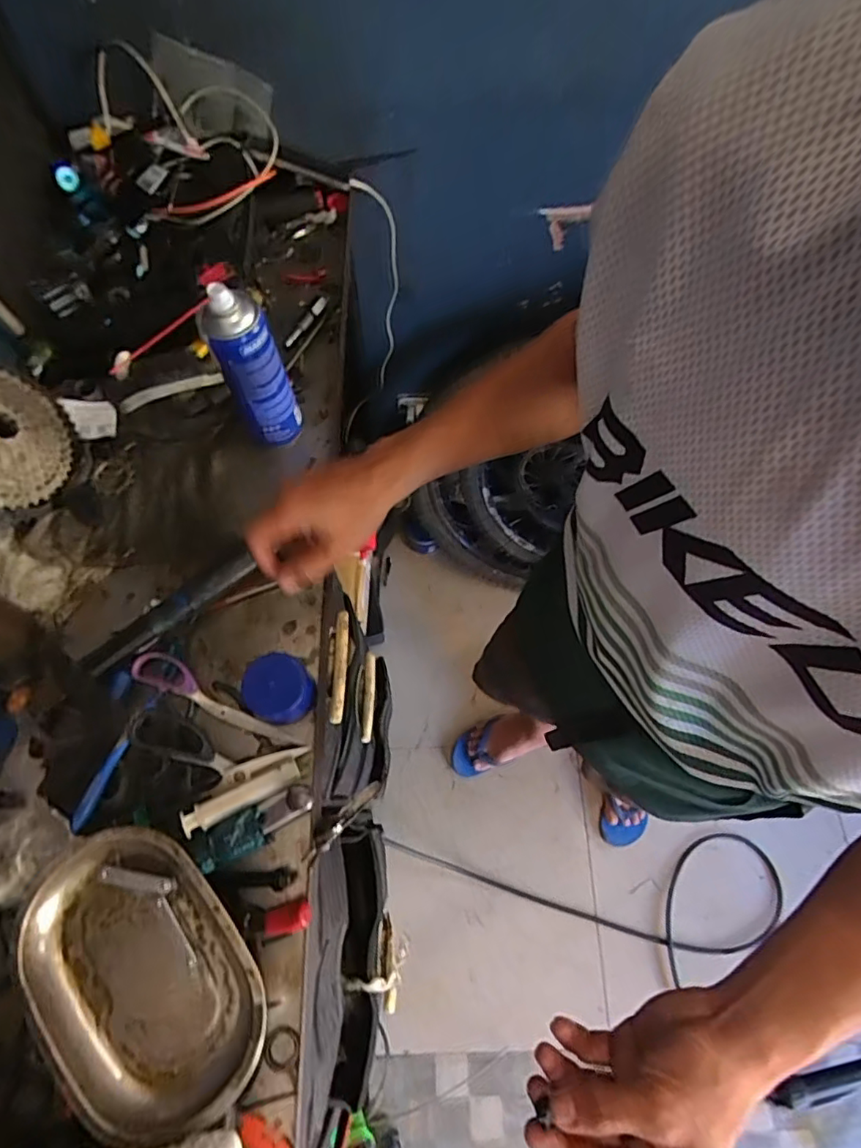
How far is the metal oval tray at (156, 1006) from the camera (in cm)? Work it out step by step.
Endpoints: (69, 851), (207, 1129)
Physical size ≈ 25.0 cm
Size in the image = √((207 - 69)² + (1129 - 851)²) = 310 px
Focal length ≈ 560 px
Depth = focal length · physical size / size in the image = 560 · 25.0 / 310 = 45.2 cm
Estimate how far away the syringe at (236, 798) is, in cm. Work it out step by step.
Endpoints: (179, 816), (307, 754)
Physical size ≈ 13.3 cm
Size in the image = √((307 - 179)² + (816 - 754)²) = 142 px
Depth = focal length · physical size / size in the image = 560 · 13.3 / 142 = 52.5 cm
